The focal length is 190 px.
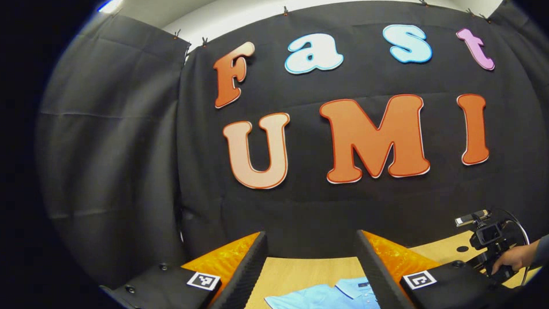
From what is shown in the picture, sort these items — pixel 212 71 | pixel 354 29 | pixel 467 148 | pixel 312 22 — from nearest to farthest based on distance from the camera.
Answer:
pixel 467 148
pixel 354 29
pixel 312 22
pixel 212 71

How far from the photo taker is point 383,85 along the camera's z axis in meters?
0.525

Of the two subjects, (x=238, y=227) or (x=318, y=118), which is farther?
(x=238, y=227)

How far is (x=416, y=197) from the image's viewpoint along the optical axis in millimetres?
488

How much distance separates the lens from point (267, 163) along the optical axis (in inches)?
28.35

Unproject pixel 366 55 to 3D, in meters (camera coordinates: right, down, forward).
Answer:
(0.329, -0.432, 0.542)

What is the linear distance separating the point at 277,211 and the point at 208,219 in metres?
0.378

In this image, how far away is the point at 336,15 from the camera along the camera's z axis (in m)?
0.581

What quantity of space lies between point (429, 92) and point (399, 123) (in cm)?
19.5

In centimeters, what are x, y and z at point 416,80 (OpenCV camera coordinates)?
(49.3, -31.0, 46.7)

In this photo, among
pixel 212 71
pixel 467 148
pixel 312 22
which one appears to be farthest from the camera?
pixel 212 71

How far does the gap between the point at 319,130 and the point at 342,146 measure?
0.337ft

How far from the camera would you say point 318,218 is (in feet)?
2.115

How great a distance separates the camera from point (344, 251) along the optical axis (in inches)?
24.37

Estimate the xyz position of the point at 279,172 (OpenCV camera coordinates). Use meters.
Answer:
(0.016, 0.079, 0.698)

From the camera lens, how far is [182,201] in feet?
2.918

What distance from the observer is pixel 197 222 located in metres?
0.839

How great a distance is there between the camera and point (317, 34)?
2.042ft

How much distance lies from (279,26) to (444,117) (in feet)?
2.853

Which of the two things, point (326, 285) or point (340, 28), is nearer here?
point (326, 285)

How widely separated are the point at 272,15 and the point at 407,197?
1188 mm

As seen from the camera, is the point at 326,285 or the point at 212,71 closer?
the point at 326,285

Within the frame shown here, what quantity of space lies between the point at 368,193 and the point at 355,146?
0.632 feet
